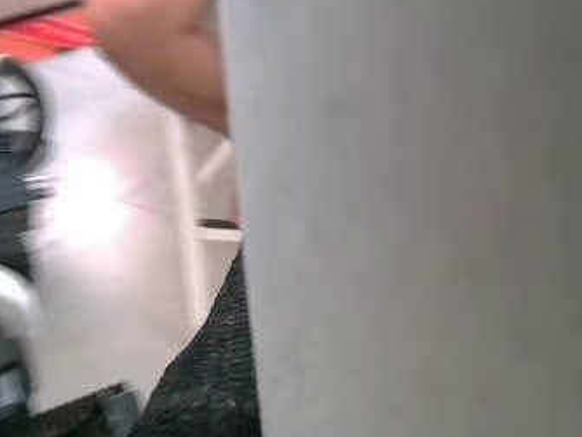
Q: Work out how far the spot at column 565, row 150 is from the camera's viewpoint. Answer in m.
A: about 0.046 m
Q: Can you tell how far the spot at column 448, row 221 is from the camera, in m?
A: about 0.051 m
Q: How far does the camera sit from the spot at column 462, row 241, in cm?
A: about 5.1 cm
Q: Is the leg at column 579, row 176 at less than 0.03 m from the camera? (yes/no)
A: no
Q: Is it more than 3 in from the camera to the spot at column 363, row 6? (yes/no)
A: no
